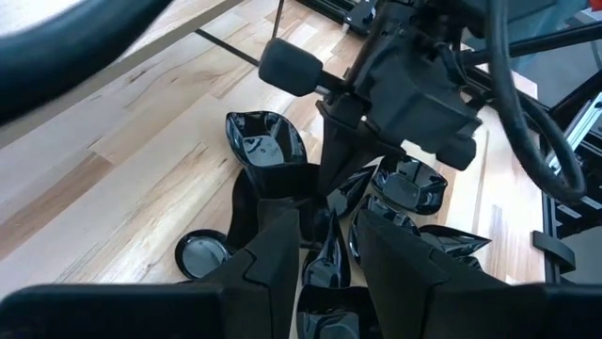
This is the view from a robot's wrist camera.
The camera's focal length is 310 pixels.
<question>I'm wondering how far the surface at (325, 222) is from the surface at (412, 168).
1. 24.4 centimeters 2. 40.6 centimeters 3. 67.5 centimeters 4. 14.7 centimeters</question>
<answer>4. 14.7 centimeters</answer>
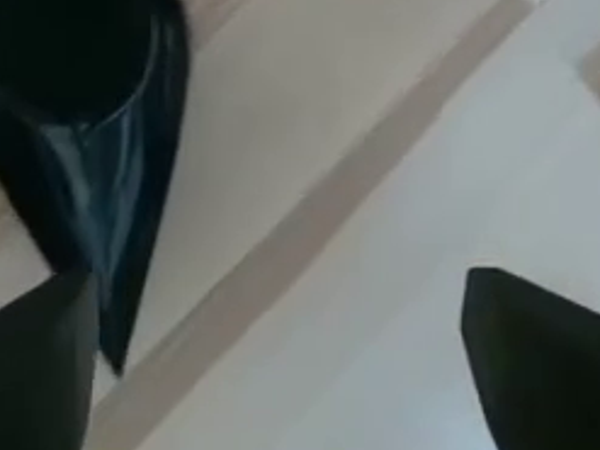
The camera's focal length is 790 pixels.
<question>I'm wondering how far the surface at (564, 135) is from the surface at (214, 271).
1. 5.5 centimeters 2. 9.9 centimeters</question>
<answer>2. 9.9 centimeters</answer>
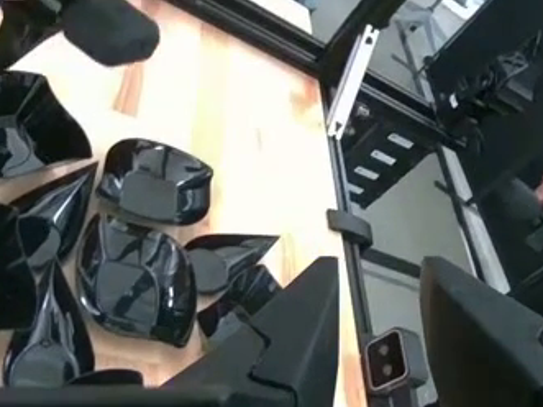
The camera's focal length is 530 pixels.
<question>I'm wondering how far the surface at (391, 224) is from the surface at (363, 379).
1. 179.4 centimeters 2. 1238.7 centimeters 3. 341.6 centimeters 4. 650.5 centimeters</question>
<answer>1. 179.4 centimeters</answer>
